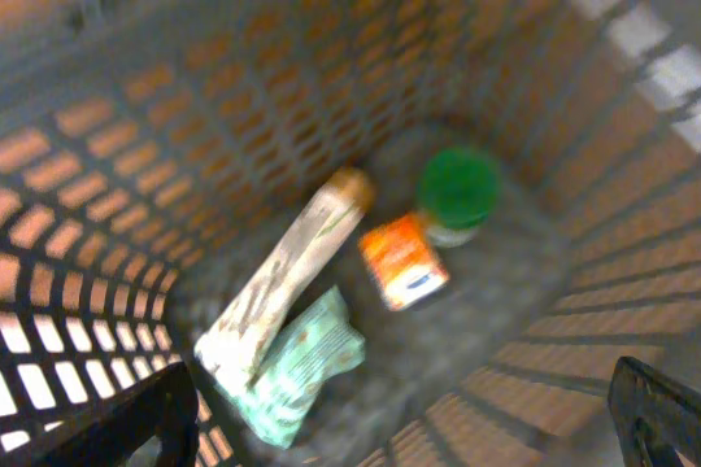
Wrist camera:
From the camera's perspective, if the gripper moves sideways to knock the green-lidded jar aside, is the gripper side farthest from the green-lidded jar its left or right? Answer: left
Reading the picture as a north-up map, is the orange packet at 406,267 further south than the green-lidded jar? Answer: yes
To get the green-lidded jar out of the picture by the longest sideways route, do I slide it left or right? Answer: left
